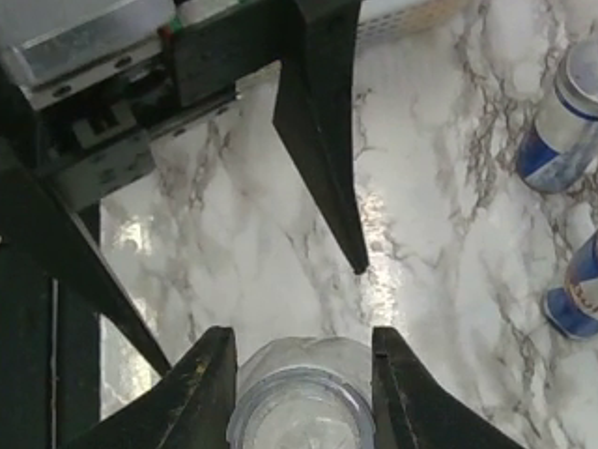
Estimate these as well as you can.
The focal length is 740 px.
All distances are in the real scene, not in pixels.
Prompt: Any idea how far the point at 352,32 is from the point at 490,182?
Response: approximately 35.7cm

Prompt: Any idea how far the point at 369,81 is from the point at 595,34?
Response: approximately 19.8cm

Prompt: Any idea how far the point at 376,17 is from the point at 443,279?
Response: approximately 19.4cm

